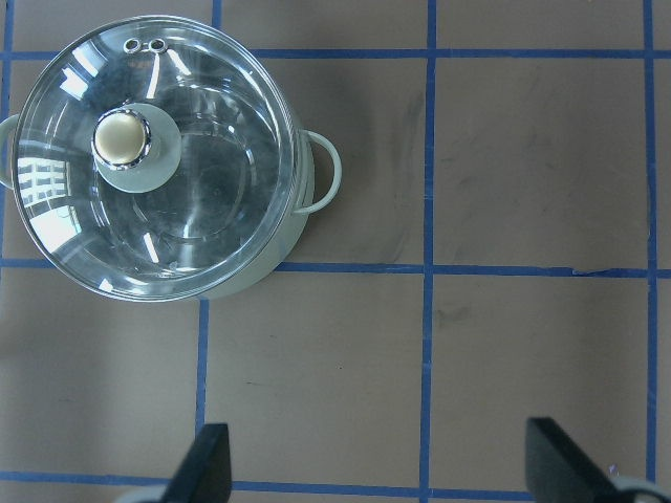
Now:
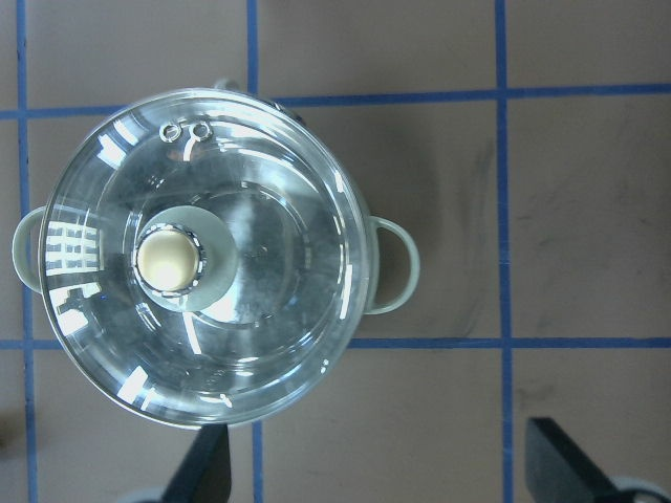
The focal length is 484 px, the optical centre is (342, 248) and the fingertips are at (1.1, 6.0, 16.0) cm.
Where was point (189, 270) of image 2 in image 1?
[136, 148]
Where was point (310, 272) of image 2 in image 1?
[256, 188]
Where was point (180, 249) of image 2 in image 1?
[132, 130]
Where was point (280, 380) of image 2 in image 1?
[218, 266]
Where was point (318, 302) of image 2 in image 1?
[260, 209]
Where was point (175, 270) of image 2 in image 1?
[124, 146]
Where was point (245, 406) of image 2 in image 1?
[186, 287]
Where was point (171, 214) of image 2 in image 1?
[130, 106]
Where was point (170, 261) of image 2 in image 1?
[121, 137]
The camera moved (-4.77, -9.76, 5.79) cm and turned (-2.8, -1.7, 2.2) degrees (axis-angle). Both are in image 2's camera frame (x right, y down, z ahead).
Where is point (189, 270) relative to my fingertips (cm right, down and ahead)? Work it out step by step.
Same point in image 1: (136, 148)
Lens distortion: small
Without the rotation = (136, 148) rotated by (2.8, 1.7, -2.2) degrees = (147, 132)
Parallax in y = 132 - 270 = -138 px
Pixels from centre = 132 - 248 = -116 px
Depth = (focal length * move down - pixels from centre * move ahead) / parallax = (484 * (-9.76) - (-116) * 5.79) / (-138) = (-4723.84 - (-671.64)) / (-138) = -4052.2 / (-138) = 29.4 cm
Right of the camera = (x - centre x) * depth / focal length = (189 - 342) * 29.4 / 484 = -9.3 cm
Down from the camera = (y - centre y) * depth / focal length = (270 - 248) * 29.4 / 484 = 1.3 cm
Offset = (right, down, depth) - fingertips = (-9.3, 1.3, 29.4) - (1.1, 6.0, 16.0) = (-10.4, -4.7, 13.4) cm
Is that point where the fingertips would close? no
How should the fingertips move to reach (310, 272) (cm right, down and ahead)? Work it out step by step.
Same point in image 1: (256, 188)
Lens distortion: small
Without the rotation = (256, 188) rotated by (2.8, 1.7, -2.2) degrees = (267, 167)
Parallax in y = 167 - 272 = -105 px
Pixels from centre = 167 - 248 = -81 px
Depth = (focal length * move down - pixels from centre * move ahead) / parallax = (484 * (-9.76) - (-81) * 5.79) / (-105) = (-4723.84 - (-468.99)) / (-105) = -4254.85 / (-105) = 40.5 cm
Right of the camera = (x - centre x) * depth / focal length = (310 - 342) * 40.5 / 484 = -2.7 cm
Down from the camera = (y - centre y) * depth / focal length = (272 - 248) * 40.5 / 484 = 2.0 cm
Offset = (right, down, depth) - fingertips = (-2.7, 2.0, 40.5) - (1.1, 6.0, 16.0) = (-3.8, -4.0, 24.5) cm
Is that point where the fingertips would close? no
